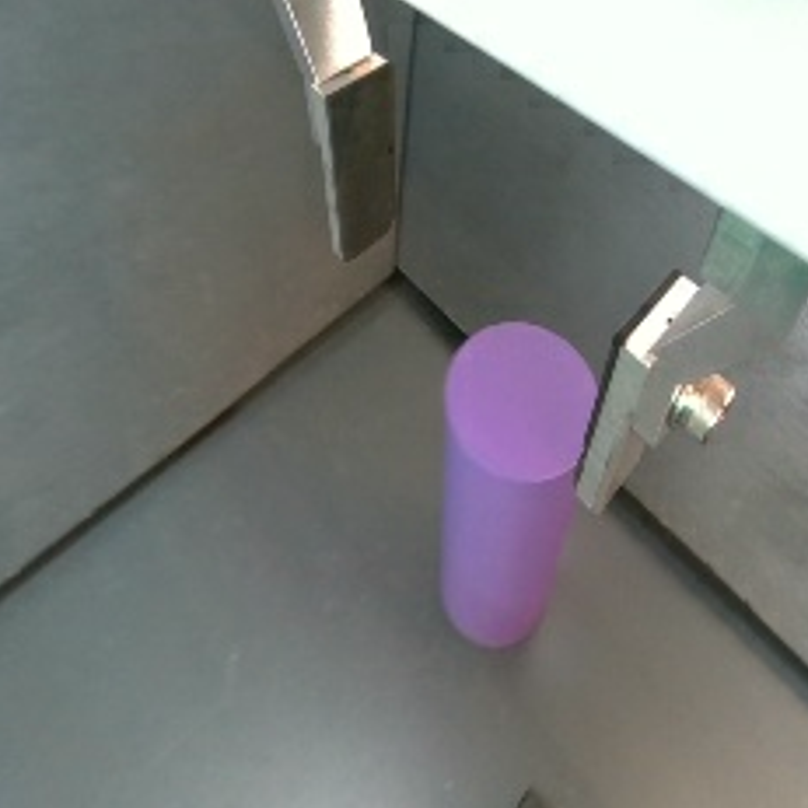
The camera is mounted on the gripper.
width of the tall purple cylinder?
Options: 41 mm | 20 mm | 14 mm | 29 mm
41 mm
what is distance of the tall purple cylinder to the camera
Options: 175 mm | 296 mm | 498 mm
175 mm
